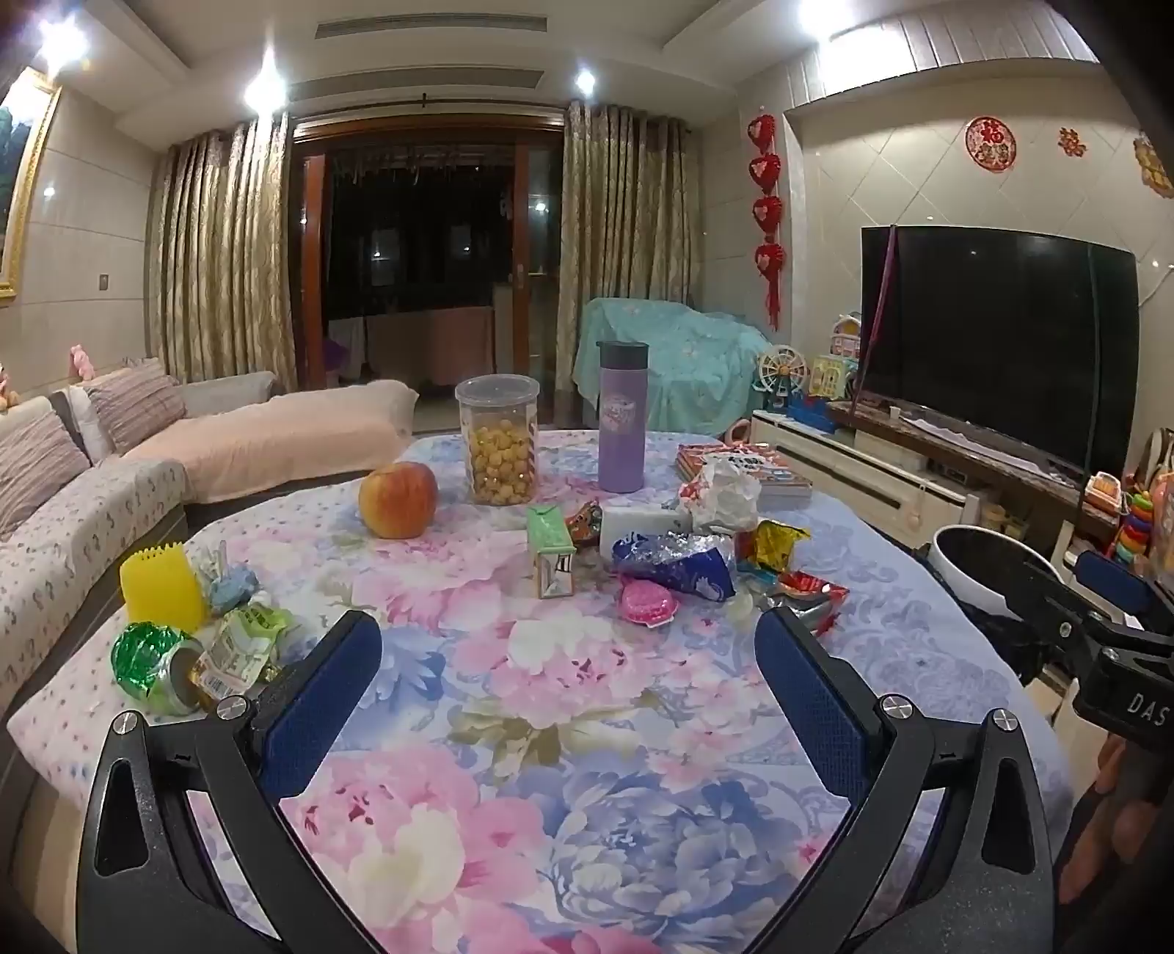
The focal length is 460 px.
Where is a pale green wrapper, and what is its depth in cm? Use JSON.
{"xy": [243, 646], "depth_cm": 25.6}
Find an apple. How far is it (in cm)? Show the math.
Pixel: (398, 500)
Edges: (398, 462), (398, 539)
Apparent size = 539 − 462 = 77 px
True size ≈ 8.3 cm
Distance = focal length × true size / apparent size = 460 × 8.3 / 77 = 49.6 cm
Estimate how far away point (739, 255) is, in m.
2.376
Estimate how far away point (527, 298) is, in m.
2.736
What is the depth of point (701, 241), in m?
2.720
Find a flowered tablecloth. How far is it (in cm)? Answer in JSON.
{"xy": [588, 734], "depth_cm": 24.1}
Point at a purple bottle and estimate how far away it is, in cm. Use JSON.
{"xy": [621, 419], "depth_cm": 56.5}
